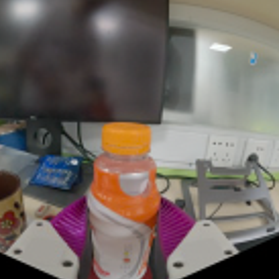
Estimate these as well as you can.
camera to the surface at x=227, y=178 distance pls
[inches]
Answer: ~19.0 inches
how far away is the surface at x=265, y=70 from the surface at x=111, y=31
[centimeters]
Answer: ~53.3 centimeters
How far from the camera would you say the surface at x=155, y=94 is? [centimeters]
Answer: ~47.9 centimeters
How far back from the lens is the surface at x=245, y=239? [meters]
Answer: ~0.290 meters
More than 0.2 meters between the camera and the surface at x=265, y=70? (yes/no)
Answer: Yes
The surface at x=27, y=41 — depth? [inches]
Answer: ~13.4 inches
